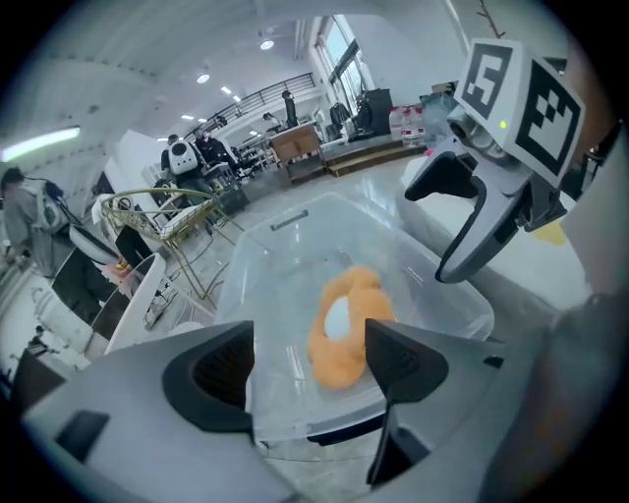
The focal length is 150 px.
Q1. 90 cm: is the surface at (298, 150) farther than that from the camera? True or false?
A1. true

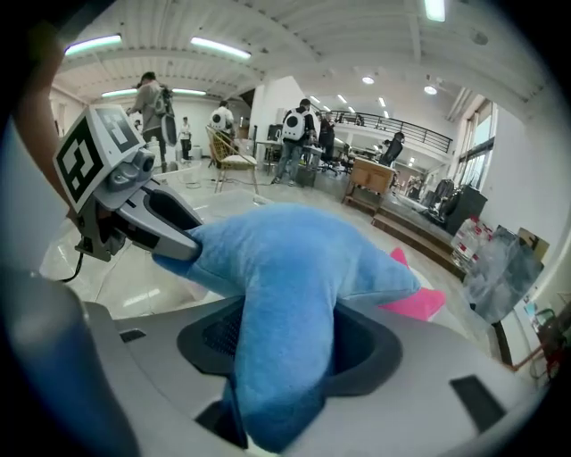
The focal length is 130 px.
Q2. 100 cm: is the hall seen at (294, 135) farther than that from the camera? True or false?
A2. true

